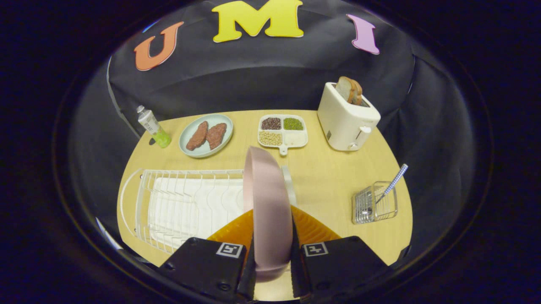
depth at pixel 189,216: 0.270 metres
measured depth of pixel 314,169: 0.380 metres
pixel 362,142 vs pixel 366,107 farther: pixel 362,142
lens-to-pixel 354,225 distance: 0.263 metres
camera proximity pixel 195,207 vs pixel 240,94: pixel 195,207
